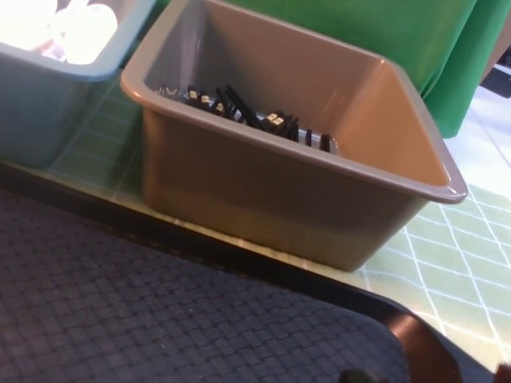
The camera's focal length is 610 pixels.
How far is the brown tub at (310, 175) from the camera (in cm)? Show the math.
Physical size: about 20.6 cm
Edges: (120, 82), (464, 198)
Size in the image = sqrt((464 - 120)^2 + (198 - 82)^2) = 363 px
Distance from the camera = focal length * physical size / size in the image = 610 * 20.6 / 363 = 34.6 cm
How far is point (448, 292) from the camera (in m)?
0.43
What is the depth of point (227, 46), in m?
0.56
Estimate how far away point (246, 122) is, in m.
0.55
